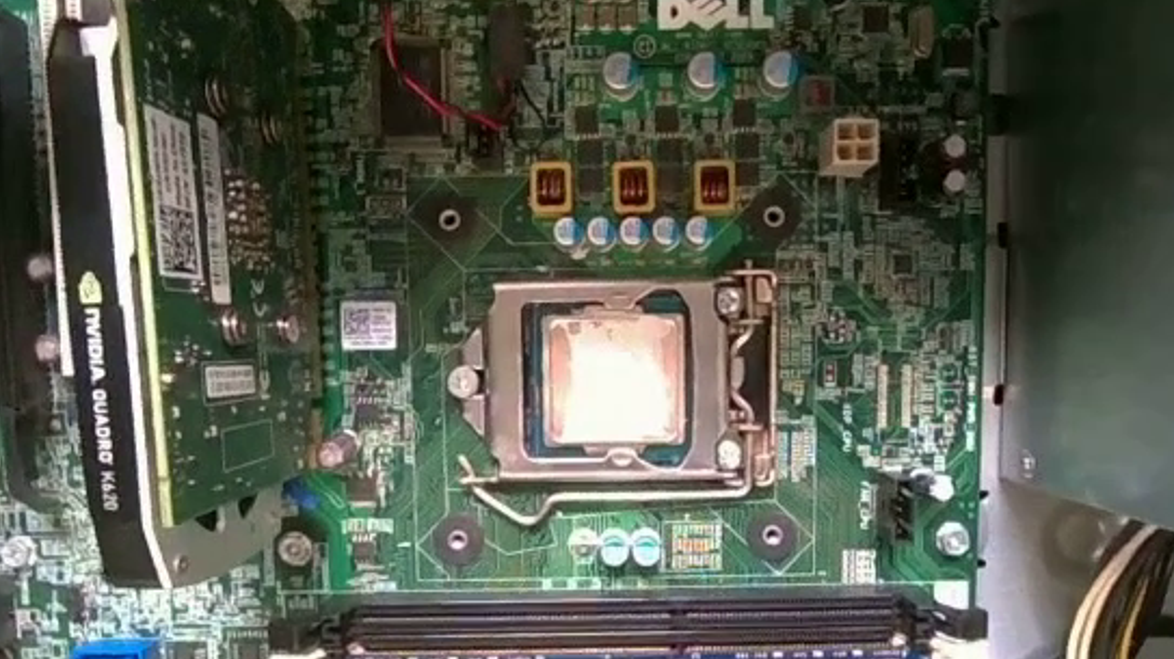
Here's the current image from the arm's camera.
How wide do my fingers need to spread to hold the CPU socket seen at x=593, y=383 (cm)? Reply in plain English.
Width-wise, the CPU socket seen at x=593, y=383 comes in at 5.1 centimetres.
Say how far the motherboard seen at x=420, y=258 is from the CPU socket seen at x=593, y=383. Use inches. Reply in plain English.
From the motherboard seen at x=420, y=258 to the CPU socket seen at x=593, y=383 it is 2.0 inches.
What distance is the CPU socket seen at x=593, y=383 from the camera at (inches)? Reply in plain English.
Seen from the camera, the CPU socket seen at x=593, y=383 lies at a depth of 7.7 inches.
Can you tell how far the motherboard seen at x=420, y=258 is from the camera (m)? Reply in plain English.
The depth of the motherboard seen at x=420, y=258 is 0.199 metres.
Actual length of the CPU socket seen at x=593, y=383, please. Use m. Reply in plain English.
Taking its longest dimension, the CPU socket seen at x=593, y=383 measures about 0.073 metres.
